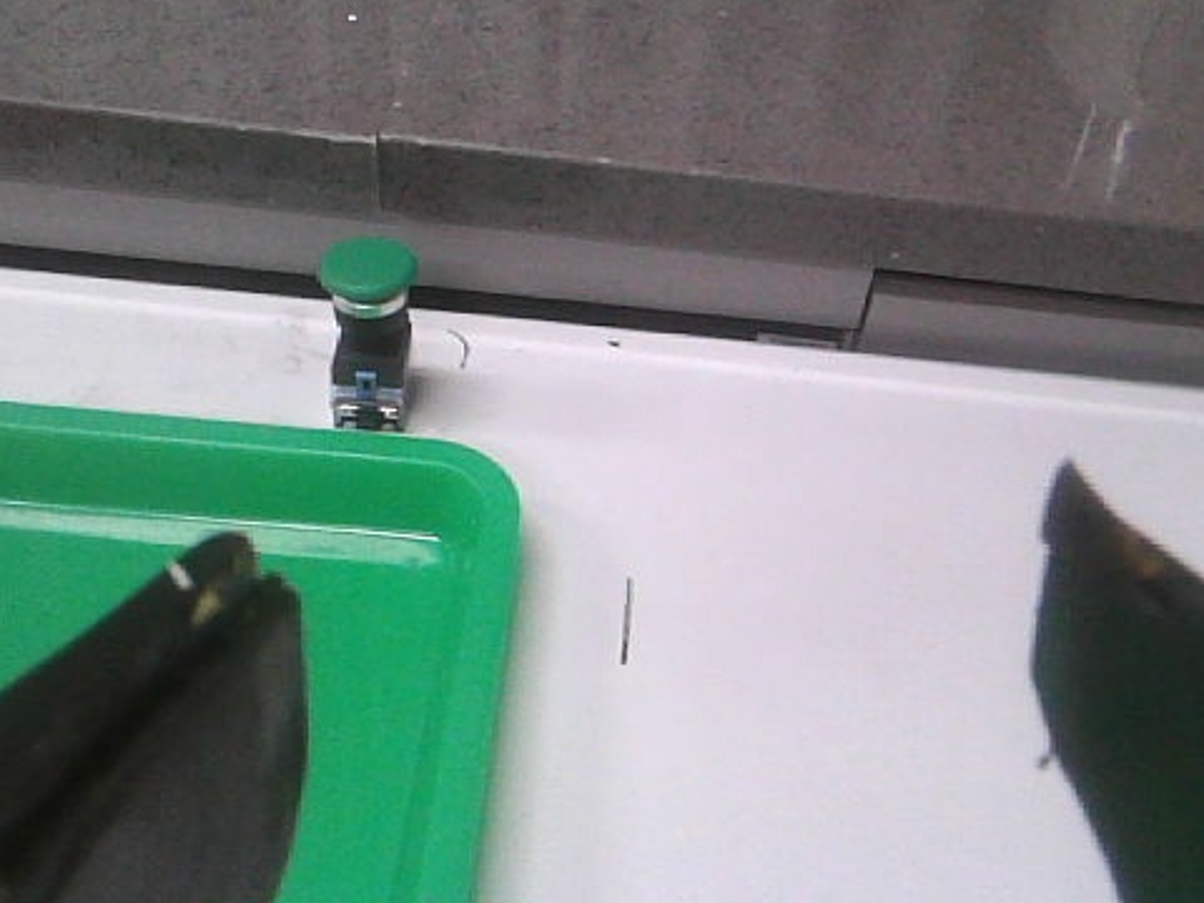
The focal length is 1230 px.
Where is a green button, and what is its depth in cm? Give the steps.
Pixel: (367, 267)
Edge pixels: (319, 272), (415, 272)
Size in the image = 415 − 319 = 96 px
True size ≈ 3.6 cm
Distance from the camera = focal length × true size / size in the image = 1230 × 3.6 / 96 = 46.1 cm
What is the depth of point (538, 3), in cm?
64.9
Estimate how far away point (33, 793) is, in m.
0.073
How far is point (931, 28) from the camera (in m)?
0.673
